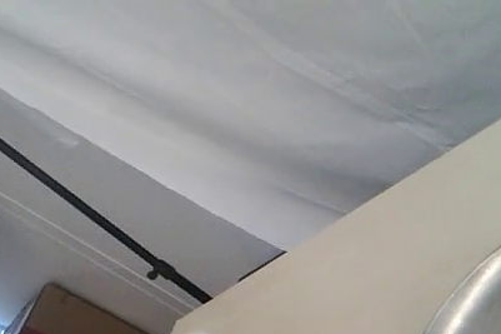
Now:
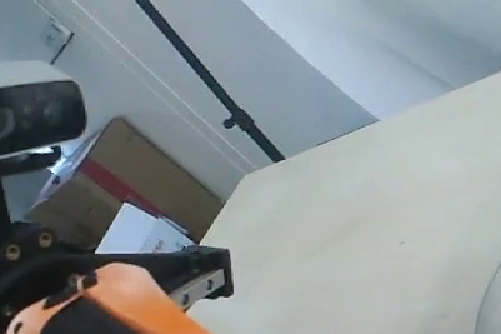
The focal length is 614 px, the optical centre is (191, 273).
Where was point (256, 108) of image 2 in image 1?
[176, 258]
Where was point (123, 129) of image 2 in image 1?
[55, 293]
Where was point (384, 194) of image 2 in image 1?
[298, 323]
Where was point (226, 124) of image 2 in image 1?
[150, 276]
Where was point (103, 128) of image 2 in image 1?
[37, 295]
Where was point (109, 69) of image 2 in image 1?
[34, 241]
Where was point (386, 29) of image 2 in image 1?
[272, 174]
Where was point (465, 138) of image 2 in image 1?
[355, 262]
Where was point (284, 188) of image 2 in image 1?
[212, 329]
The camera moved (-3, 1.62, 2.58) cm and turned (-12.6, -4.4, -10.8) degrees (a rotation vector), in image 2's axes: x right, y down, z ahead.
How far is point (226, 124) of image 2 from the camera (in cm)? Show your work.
Match in image 1: (150, 276)
Lens distortion: small
Corrected for the turn = (150, 276) rotated by (12.6, 4.4, 10.8) degrees = (210, 136)
Parallax in x = 210 - 226 = -16 px
Pixels from centre = 210 - 191 = 19 px
Depth = (focal length * move right - pixels from centre * move ahead) / parallax = (614 * (-3) - 19 * 2.58) / (-16) = (-1842 - 49.02) / (-16) = -1891.02 / (-16) = 118.2 cm
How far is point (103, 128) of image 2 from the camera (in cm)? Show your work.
Match in image 1: (37, 295)
Lens distortion: small
Corrected for the turn = (37, 295) rotated by (12.6, 4.4, 10.8) degrees = (95, 135)
Parallax in x = 95 - 103 = -8 px, too small to triangulate
Estimated depth ~ 204.4 cm
